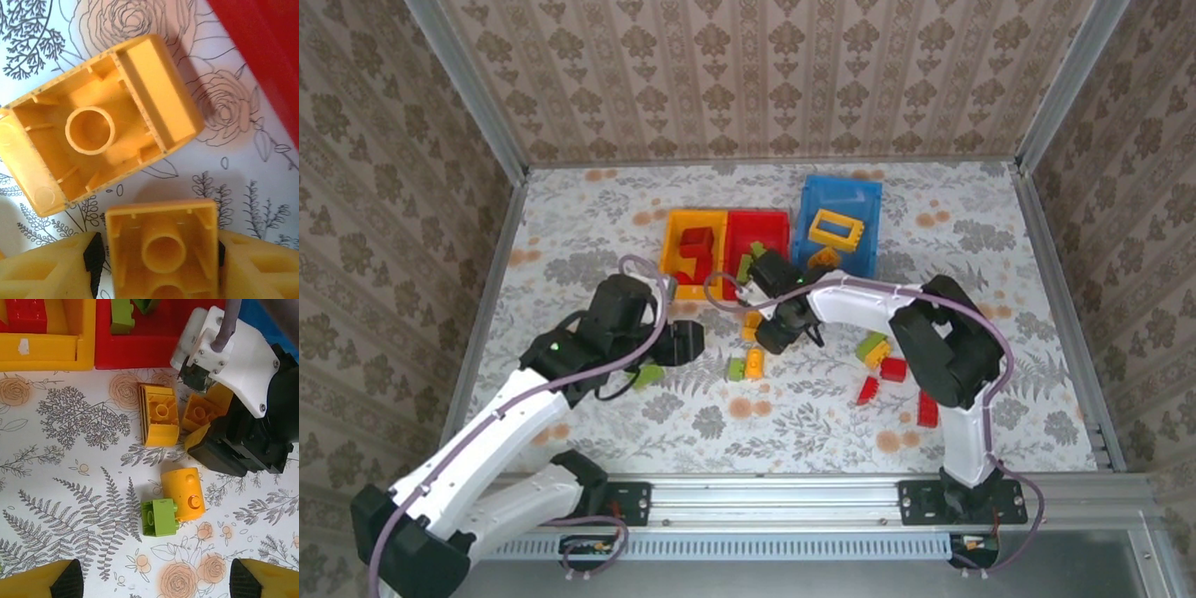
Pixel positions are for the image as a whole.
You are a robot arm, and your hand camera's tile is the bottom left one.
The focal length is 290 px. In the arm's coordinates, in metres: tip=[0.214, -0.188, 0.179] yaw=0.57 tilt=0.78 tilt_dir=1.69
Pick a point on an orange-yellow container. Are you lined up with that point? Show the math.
Orange-yellow container: at (13, 354)
Where the gripper would land, going straight down: (80, 550)
Gap right in the picture: about -0.062 m
Gap up in the picture: about 0.149 m
Picture right, in the arm's axes = (cos(yaw), sin(yaw)) = (cos(0.57), sin(0.57)) = (0.842, 0.540)
Picture up, in the arm's axes = (-sin(yaw), cos(yaw)) = (-0.540, 0.842)
Move = gap right * picture right + gap up * picture up = -0.062 * (0.842, 0.540) + 0.149 * (-0.540, 0.842) = (-0.133, 0.092) m
New position = tip + move = (0.214, -0.188) + (-0.133, 0.092) = (0.081, -0.096) m
Distance to move = sqrt((-0.133)^2 + 0.092^2) = 0.162 m
Lined up (within 0.02 m)? 0.162 >= 0.02, so no
